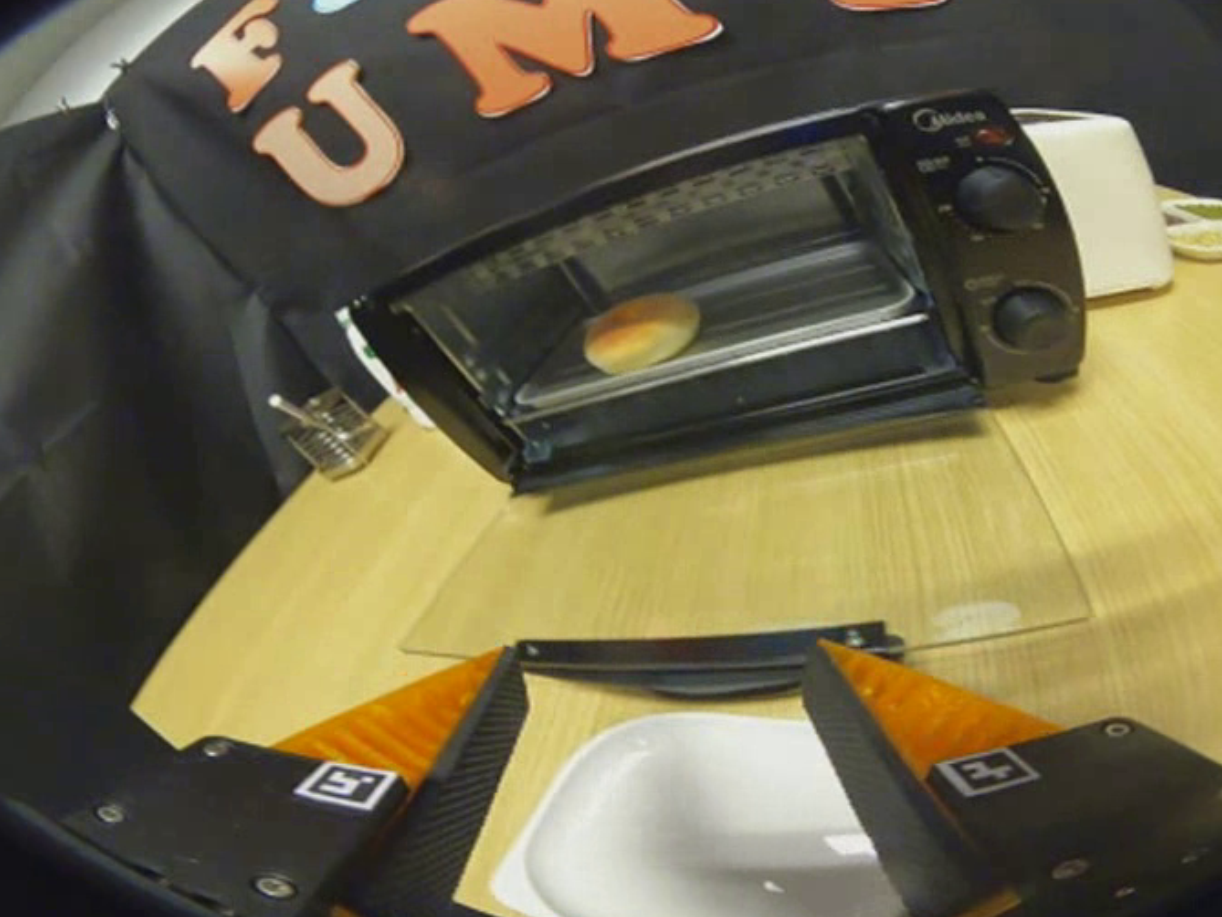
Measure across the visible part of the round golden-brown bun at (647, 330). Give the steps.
True size ≈ 7.5 cm
Edges: (583, 352), (701, 313)
Apparent size = √((701 - 583)² + (352 - 313)²) = 124 px
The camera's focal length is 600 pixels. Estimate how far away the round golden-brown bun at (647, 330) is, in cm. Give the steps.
Depth = focal length × true size / apparent size = 600 × 7.5 / 124 = 36.3 cm
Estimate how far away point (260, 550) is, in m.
0.668
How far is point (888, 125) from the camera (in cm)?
18.4
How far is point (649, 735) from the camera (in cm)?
20.8
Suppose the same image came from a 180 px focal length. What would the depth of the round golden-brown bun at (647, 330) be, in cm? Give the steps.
Depth = focal length × true size / apparent size = 180 × 7.5 / 124 = 10.9 cm
